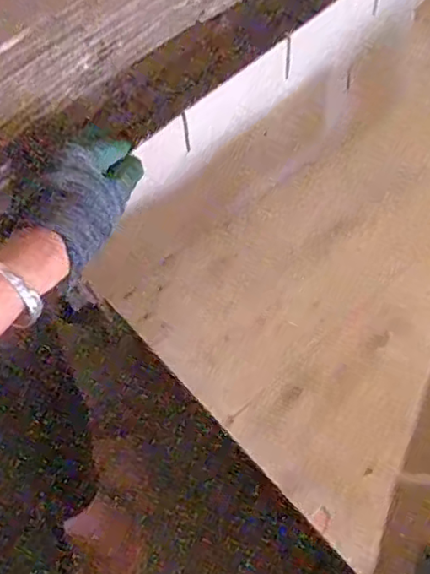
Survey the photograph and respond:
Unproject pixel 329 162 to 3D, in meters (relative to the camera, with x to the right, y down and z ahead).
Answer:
(0.134, -0.146, 0.722)

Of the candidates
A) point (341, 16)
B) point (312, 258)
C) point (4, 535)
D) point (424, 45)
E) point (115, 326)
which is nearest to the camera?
point (4, 535)

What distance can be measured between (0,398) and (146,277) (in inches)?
9.18

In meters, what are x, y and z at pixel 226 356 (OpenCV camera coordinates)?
(0.012, 0.075, 0.630)

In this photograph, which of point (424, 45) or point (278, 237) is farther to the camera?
point (424, 45)

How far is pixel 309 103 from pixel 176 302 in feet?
0.844

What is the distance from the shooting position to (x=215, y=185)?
62.9cm

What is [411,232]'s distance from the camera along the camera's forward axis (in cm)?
69.5

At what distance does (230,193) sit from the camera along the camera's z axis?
25.47 inches

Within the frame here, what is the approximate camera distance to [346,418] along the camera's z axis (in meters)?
0.596

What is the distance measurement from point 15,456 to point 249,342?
0.930 ft

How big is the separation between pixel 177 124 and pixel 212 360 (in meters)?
0.243

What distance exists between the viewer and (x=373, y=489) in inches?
21.90

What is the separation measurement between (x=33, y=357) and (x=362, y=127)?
0.486 meters

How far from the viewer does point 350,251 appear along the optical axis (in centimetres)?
68.7

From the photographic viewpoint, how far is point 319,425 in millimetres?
597

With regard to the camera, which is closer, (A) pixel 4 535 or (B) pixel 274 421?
(A) pixel 4 535

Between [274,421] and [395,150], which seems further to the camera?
[395,150]

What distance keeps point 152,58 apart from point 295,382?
34.6 centimetres

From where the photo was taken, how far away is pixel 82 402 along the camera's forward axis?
1.605 ft

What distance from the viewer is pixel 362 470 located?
56.9 cm

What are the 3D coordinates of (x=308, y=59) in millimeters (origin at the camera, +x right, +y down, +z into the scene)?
(88, -216, 589)

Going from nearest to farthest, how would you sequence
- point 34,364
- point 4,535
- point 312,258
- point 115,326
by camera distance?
point 4,535 < point 34,364 < point 115,326 < point 312,258
